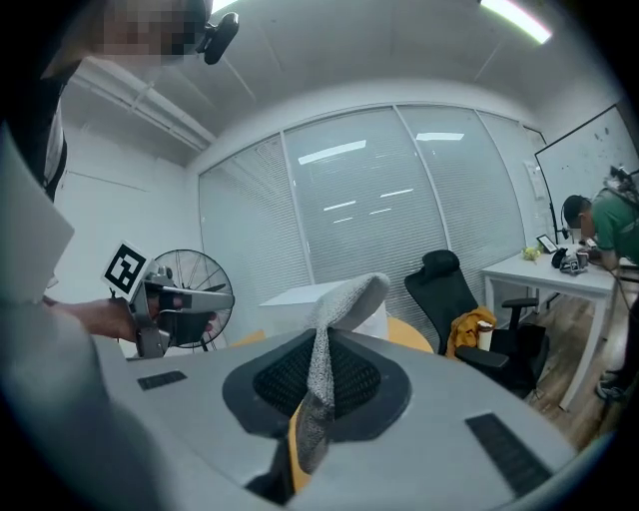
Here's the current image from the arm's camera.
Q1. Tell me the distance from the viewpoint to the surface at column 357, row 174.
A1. 107.3 cm

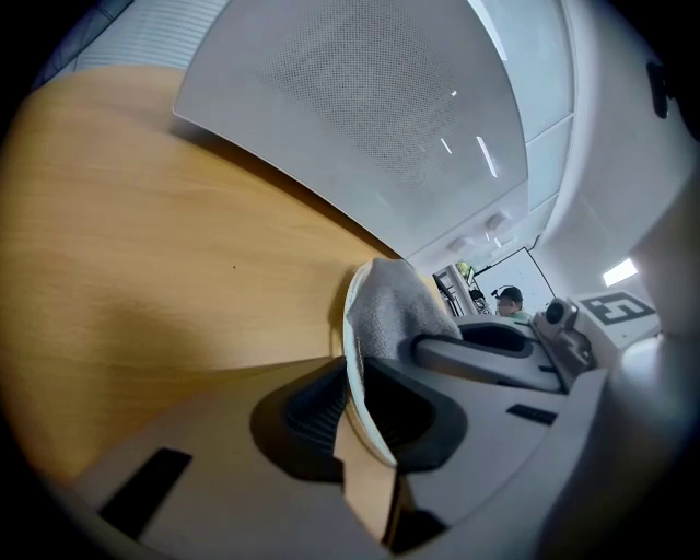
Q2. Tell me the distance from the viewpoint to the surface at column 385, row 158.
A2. 14.0 cm

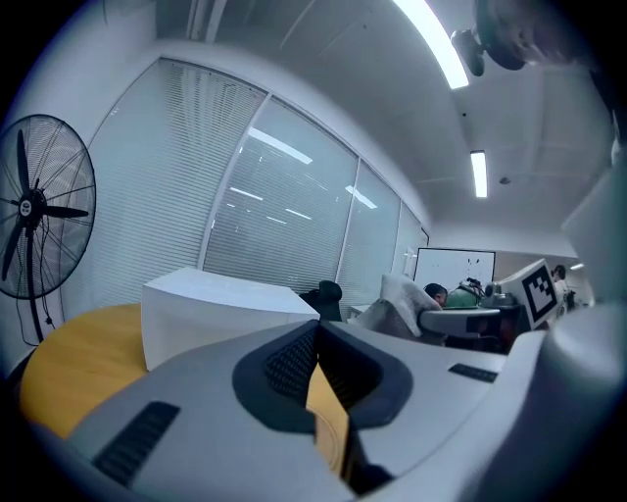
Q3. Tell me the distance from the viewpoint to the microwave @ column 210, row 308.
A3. 27.2 cm

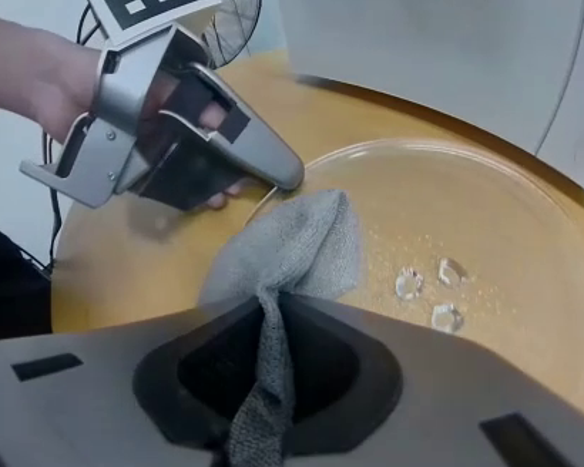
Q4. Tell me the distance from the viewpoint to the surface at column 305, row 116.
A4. 24.7 cm

